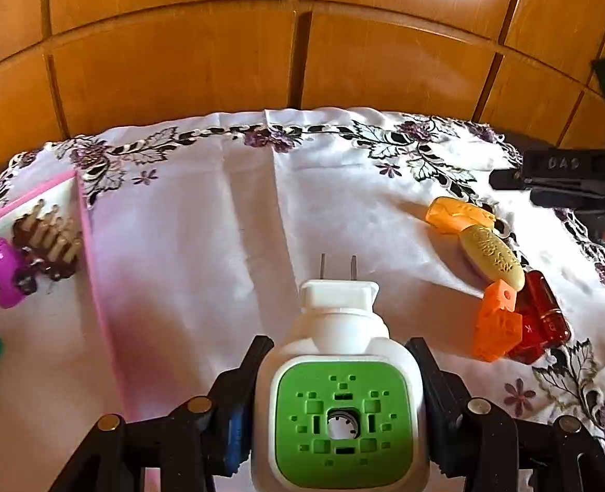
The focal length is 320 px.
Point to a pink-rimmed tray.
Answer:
[90, 294]

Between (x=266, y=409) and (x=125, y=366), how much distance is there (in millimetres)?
135

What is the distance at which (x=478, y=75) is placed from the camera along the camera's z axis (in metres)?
0.49

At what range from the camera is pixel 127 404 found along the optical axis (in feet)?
0.48

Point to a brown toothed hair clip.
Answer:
(49, 240)

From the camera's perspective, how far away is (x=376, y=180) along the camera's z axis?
1.073 ft

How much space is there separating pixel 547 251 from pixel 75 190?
0.50m

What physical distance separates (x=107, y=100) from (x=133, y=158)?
0.569ft

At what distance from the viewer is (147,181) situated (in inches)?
11.34

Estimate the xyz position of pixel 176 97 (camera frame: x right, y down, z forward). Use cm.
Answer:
(-19.4, -22.3, 41.9)

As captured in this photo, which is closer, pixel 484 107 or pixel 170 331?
pixel 170 331

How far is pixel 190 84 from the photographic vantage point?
0.41 meters

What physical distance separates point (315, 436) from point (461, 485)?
0.13 meters

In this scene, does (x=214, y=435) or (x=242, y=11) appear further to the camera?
(x=242, y=11)

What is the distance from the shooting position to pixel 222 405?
7.7 cm

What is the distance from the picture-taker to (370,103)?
507 millimetres

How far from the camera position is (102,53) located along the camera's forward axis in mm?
327

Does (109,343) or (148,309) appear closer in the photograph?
(109,343)

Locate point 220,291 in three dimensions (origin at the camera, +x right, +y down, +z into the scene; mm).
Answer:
(-56, 30, 212)
